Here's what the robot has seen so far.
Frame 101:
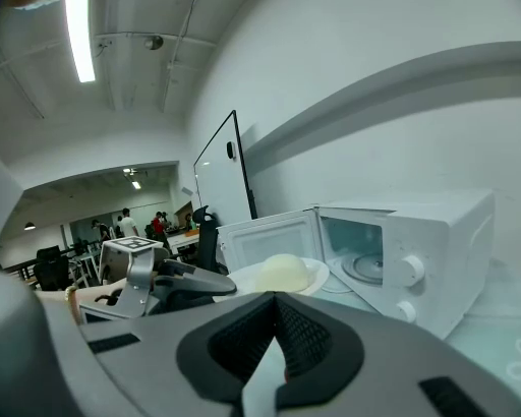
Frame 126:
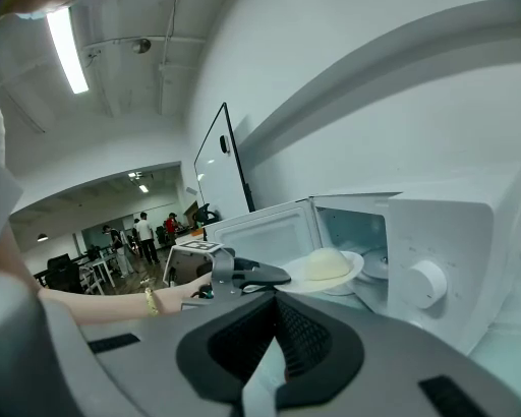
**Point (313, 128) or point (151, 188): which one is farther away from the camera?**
point (151, 188)

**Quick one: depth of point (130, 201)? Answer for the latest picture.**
434.7 cm

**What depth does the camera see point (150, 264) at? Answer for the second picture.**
393.5 cm

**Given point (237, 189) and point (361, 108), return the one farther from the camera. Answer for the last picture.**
point (237, 189)

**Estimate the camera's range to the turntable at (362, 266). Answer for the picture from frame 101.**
40.8 cm

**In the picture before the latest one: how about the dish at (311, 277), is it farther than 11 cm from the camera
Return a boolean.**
true

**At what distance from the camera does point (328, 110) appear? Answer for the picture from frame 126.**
65.8 cm

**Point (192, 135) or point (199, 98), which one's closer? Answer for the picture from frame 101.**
point (199, 98)

